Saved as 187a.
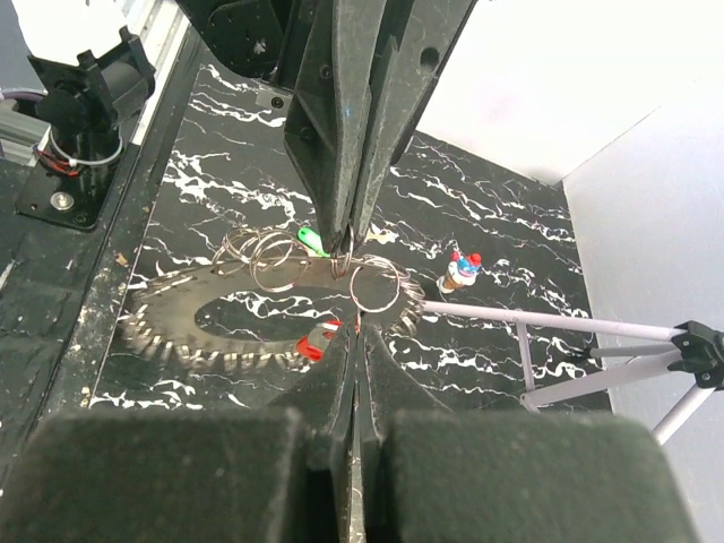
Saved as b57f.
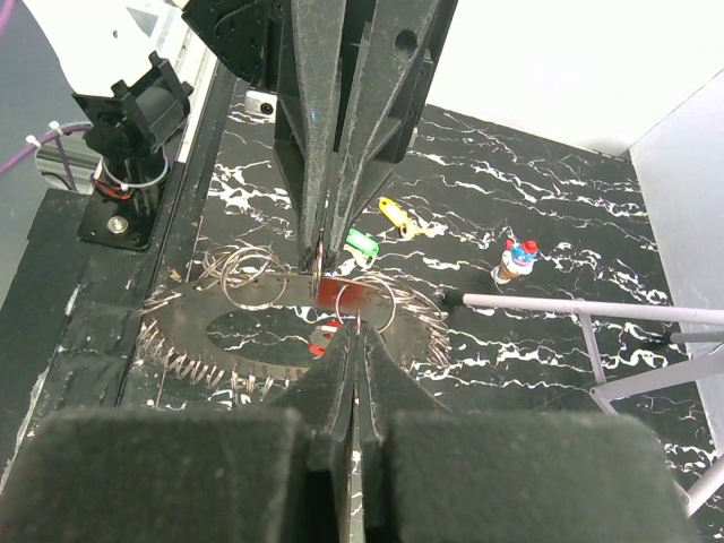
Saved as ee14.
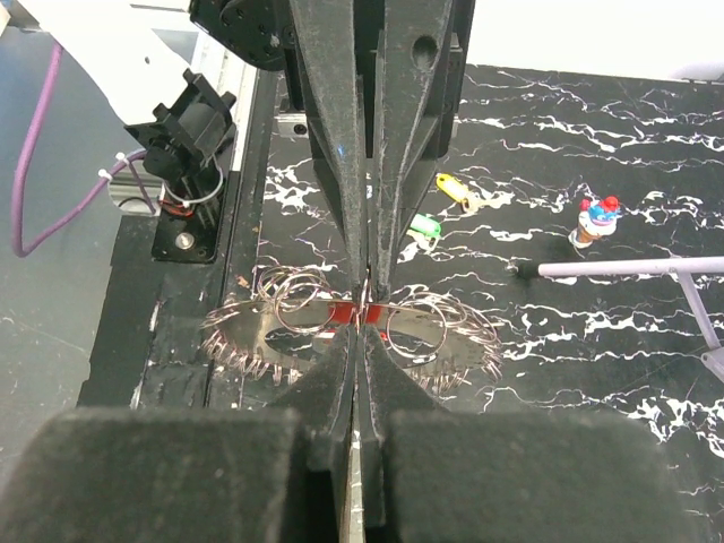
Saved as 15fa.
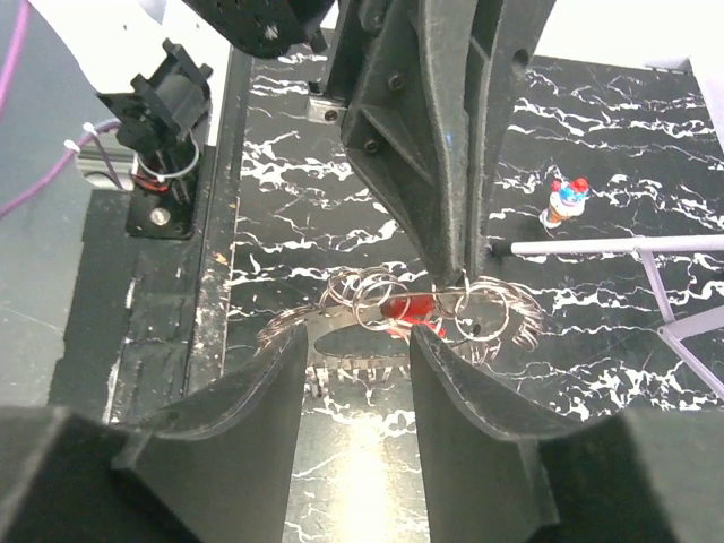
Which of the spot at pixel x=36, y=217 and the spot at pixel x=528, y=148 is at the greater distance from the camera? spot at pixel x=528, y=148
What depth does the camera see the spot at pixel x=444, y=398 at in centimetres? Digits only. 8.8
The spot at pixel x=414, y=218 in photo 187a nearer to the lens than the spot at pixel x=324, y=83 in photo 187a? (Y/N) N
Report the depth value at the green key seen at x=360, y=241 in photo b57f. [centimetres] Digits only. 55.5
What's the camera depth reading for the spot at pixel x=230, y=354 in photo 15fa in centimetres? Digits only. 45.0
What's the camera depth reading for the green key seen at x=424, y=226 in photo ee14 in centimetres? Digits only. 53.1
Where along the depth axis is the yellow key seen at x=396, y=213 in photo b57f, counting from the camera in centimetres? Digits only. 59.1
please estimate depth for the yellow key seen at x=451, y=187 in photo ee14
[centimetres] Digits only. 55.8
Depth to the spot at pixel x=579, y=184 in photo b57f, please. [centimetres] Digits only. 73.8
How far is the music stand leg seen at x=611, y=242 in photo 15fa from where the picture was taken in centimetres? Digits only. 42.9
